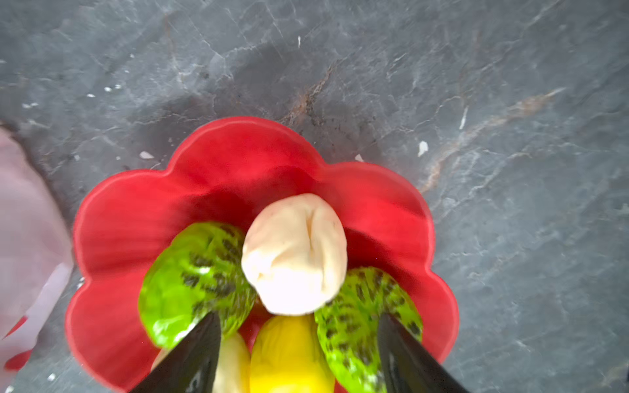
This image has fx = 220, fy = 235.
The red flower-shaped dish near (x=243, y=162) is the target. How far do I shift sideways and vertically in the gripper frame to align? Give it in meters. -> left: 0.035, up: 0.043
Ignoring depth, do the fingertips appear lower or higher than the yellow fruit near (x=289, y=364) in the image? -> higher
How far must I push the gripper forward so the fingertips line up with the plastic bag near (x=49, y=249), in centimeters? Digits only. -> 8.8
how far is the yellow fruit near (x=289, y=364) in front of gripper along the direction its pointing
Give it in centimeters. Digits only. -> 2.0
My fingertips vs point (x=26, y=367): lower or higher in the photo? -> higher
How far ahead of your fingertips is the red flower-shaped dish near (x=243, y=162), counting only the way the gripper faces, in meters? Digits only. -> 0.072
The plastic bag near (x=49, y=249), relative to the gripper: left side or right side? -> left
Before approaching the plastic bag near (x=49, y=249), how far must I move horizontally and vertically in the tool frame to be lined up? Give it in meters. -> left: 0.211, down: 0.033
